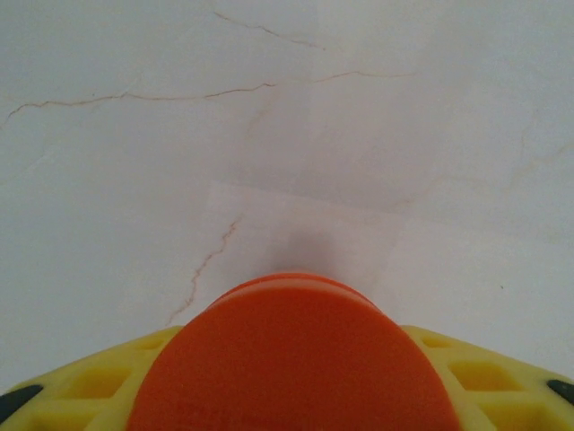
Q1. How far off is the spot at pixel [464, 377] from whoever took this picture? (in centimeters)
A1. ~7.5 centimeters

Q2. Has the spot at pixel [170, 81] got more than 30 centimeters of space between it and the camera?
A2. no

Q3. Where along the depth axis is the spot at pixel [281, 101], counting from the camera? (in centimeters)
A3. ~17.0 centimeters

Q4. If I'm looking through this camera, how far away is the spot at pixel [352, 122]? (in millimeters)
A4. ~168 millimeters

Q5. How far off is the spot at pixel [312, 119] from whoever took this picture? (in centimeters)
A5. ~16.8 centimeters

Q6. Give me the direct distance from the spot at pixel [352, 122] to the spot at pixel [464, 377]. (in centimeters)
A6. ~12.2 centimeters

